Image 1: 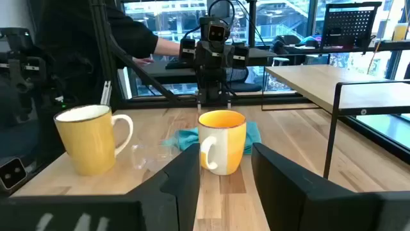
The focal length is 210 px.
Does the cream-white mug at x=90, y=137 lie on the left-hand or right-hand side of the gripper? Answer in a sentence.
With respect to the fingers, the cream-white mug at x=90, y=137 is located on the left.
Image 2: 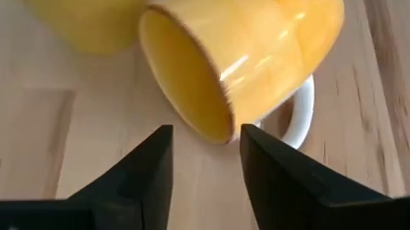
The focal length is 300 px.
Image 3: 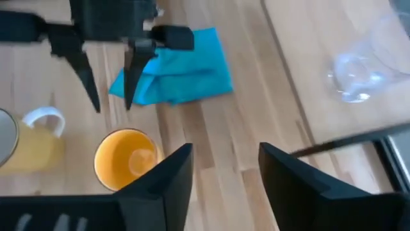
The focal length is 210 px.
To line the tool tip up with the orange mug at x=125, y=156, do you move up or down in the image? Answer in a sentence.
Pointing the TCP at the orange mug at x=125, y=156 means moving it in the image down.
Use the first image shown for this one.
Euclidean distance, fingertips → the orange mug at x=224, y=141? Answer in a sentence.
The distance separating the orange mug at x=224, y=141 from the fingertips is 9 in.
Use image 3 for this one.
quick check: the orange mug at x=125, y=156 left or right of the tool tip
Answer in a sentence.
In the photo, the orange mug at x=125, y=156 is found to the left of the gripper.
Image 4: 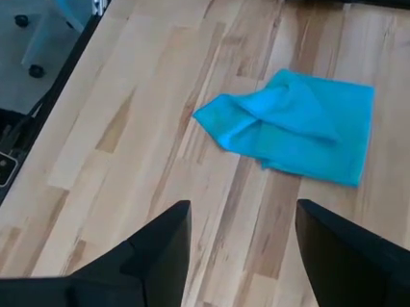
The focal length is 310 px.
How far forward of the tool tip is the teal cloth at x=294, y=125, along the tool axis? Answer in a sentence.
The along-axis distance from the fingertips to the teal cloth at x=294, y=125 works out to 12 in.
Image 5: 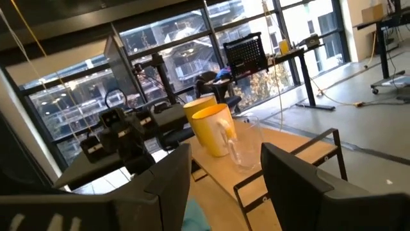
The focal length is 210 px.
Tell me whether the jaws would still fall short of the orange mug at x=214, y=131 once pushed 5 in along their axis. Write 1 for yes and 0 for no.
1
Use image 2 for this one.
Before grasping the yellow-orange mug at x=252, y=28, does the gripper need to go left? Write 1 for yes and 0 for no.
0
